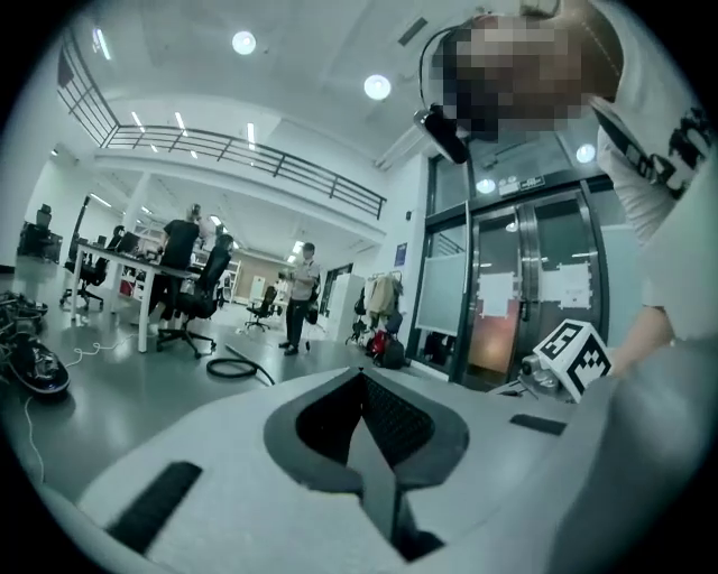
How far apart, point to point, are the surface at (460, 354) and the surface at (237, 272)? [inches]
approx. 309.9 in
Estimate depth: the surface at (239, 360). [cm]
approx. 138.9 cm
